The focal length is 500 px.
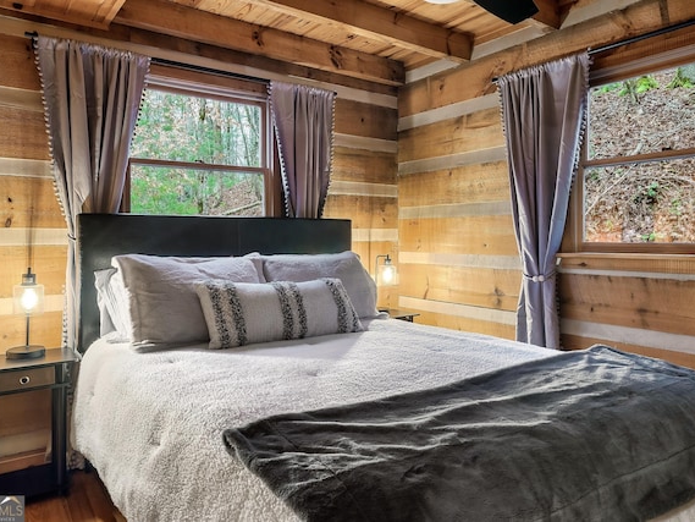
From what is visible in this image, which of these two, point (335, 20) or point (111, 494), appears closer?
point (111, 494)

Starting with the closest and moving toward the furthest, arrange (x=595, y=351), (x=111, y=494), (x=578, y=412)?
(x=578, y=412)
(x=111, y=494)
(x=595, y=351)

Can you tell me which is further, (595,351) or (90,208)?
(90,208)

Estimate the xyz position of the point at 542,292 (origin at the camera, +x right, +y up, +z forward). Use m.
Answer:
(1.16, -0.19, 2.97)

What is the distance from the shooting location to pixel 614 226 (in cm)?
285

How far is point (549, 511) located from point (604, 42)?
2.70 metres

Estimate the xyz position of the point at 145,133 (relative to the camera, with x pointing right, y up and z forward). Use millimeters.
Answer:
(-1211, 763, 2965)

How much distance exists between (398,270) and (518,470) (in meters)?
3.14

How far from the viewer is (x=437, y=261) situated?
12.5 feet

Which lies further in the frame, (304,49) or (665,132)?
(304,49)

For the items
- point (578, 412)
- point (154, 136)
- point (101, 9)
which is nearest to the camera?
point (578, 412)

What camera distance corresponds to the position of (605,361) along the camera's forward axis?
185 cm

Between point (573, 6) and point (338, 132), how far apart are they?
170 centimetres

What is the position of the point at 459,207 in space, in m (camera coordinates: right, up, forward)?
(0.82, 0.39, 3.64)

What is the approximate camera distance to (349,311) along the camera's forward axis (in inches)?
101

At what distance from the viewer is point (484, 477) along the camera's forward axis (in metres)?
1.00

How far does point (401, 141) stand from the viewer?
4.12 metres

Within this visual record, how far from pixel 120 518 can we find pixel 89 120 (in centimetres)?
198

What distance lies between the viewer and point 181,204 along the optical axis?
3073 millimetres

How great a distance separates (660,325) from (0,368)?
10.3 feet

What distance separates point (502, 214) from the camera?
11.0ft

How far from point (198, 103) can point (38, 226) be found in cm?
121

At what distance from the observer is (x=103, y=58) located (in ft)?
8.80
